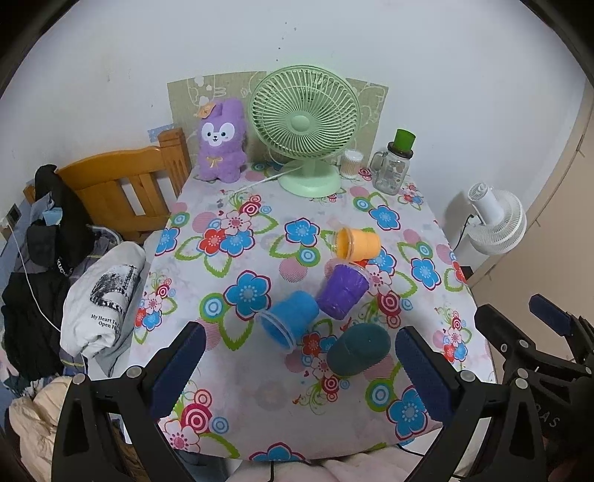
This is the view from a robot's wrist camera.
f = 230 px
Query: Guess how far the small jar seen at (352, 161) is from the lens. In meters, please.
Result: 0.585 m
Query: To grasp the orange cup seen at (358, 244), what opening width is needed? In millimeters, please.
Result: 62 mm
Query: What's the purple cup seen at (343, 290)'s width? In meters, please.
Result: 0.062 m
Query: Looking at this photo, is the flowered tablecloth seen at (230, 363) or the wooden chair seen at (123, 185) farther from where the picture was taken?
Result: The wooden chair
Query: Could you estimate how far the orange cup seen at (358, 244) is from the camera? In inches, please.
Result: 15.9 in
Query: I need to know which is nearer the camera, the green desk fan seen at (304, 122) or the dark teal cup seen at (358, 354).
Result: The dark teal cup
